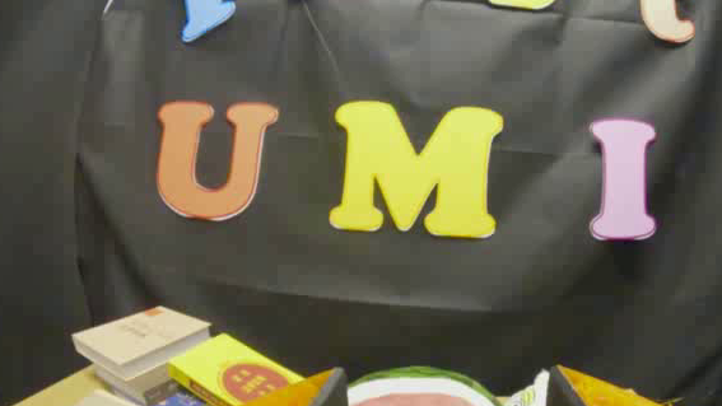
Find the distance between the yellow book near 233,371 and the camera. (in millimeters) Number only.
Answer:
648
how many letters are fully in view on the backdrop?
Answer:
Three letters are fully in view.
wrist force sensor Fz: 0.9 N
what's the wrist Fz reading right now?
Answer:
0.9 N
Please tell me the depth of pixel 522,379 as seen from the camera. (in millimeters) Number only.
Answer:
798
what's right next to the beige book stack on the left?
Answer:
A yellow book with a red circle
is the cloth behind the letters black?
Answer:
Yes, the backdrop is black.
